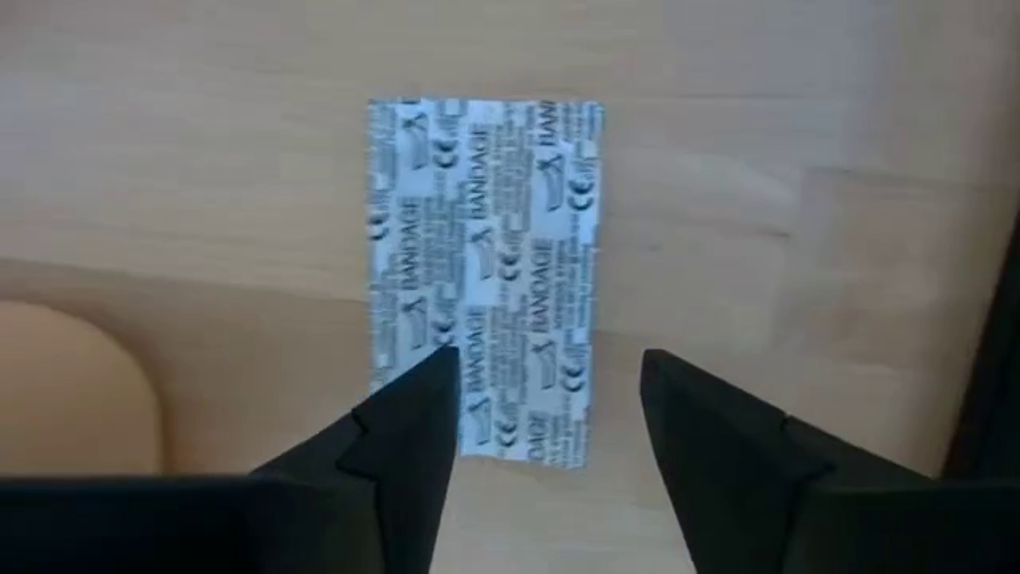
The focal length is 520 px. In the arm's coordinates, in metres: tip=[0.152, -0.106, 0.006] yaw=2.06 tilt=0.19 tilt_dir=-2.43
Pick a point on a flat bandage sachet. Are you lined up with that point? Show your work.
Flat bandage sachet: at (483, 279)
Spot straight below the gripper: (552, 344)
Error right in the picture ≈ -0.017 m
Error up in the picture ≈ 0.016 m
Picture right, in the arm's axes = (cos(yaw), sin(yaw)) = (cos(2.06), sin(2.06)) = (-0.470, 0.883)
Picture up, in the arm's axes = (-sin(yaw), cos(yaw)) = (-0.883, -0.470)
Move = error right × picture right + error up × picture up = -0.017 × (-0.470, 0.883) + 0.016 × (-0.883, -0.470) = (-0.006, -0.023) m
Target = tip + move = (0.152, -0.106) + (-0.006, -0.023) = (0.146, -0.129) m
Length of the move = √((-0.006)² + (-0.023)²) = 0.024 m
Lined up (within 0.02 m)? 0.024 ≥ 0.02, so no
